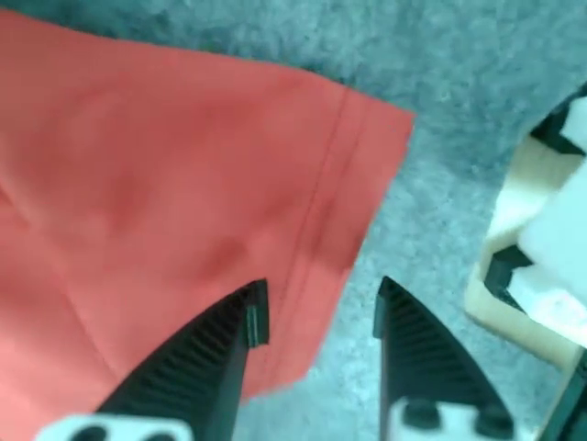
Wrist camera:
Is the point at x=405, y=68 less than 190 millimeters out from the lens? yes
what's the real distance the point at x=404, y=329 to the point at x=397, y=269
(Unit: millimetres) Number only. 37
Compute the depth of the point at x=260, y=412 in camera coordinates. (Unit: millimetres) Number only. 183
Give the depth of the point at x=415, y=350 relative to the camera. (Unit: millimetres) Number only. 95
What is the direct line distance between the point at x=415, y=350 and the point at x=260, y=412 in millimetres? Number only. 111
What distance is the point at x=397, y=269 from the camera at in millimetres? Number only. 137
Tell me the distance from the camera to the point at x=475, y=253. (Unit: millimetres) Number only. 133
